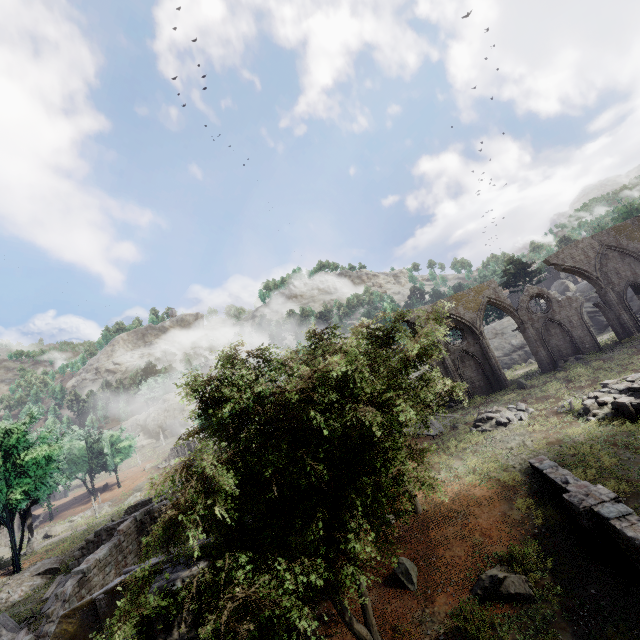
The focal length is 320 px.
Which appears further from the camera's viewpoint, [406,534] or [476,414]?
[476,414]

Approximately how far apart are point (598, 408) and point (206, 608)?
2208cm

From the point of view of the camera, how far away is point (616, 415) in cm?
1727

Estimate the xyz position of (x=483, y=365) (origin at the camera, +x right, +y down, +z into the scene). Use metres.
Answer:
(15.24, 4.24, 29.83)

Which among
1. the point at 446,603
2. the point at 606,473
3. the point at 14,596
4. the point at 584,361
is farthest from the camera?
the point at 584,361

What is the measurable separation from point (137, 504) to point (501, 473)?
30.7m

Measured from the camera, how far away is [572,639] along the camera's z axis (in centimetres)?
837

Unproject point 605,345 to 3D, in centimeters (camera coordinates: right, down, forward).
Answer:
(2749, 246, 3081)

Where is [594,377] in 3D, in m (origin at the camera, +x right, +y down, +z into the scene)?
(20.01, 4.19, 23.33)

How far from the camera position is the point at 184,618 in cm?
679

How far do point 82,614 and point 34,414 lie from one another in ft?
66.2

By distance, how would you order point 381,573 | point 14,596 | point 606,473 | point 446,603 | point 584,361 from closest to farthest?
point 446,603
point 381,573
point 606,473
point 14,596
point 584,361

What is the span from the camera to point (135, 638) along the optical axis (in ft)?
21.2

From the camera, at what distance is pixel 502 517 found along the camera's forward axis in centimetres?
1338

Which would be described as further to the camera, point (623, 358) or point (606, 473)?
point (623, 358)

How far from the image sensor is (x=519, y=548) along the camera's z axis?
1165 cm

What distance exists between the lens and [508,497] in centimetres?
1447

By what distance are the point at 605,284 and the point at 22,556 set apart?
189 ft

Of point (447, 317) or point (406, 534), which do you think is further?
point (447, 317)

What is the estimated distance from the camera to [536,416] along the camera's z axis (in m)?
20.7

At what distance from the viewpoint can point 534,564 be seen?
10.6m

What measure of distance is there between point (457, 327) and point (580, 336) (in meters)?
10.5

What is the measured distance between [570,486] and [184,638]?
13475 mm
